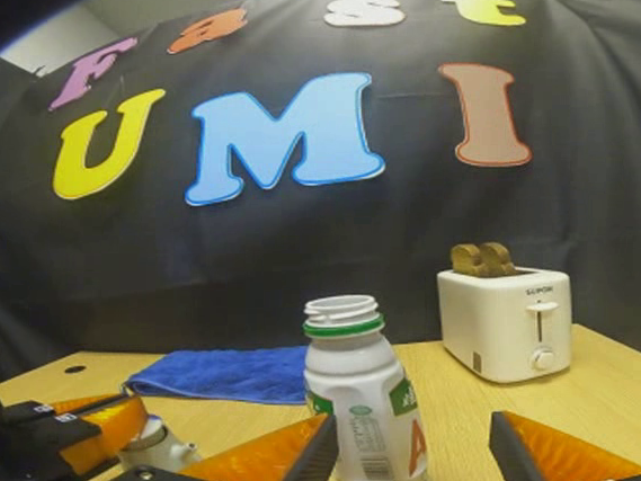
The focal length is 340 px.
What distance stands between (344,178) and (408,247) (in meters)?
0.171

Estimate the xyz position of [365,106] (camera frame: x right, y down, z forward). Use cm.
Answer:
(6.5, -27.9, 56.3)

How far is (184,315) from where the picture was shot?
62.1 cm

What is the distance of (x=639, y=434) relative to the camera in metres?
0.141

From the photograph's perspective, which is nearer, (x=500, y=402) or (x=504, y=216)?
(x=500, y=402)

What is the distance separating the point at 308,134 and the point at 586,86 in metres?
0.604

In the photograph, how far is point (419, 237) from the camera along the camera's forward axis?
1.806 feet

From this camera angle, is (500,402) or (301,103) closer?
(500,402)

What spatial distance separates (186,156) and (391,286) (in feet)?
1.629

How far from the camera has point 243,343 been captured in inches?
23.76

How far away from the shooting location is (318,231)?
57.7 centimetres

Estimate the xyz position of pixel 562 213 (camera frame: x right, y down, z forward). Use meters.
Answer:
(0.428, -0.081, 0.505)

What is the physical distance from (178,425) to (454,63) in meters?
0.802

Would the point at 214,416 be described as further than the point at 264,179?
No

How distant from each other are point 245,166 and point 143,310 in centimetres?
39.0

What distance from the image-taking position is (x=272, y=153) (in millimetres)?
591

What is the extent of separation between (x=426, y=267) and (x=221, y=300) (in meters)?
0.373

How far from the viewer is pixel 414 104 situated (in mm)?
548

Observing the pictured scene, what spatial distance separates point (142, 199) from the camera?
2.106 ft

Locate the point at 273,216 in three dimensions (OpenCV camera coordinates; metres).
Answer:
(-0.083, -0.049, 0.589)

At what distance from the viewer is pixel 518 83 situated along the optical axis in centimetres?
50.9
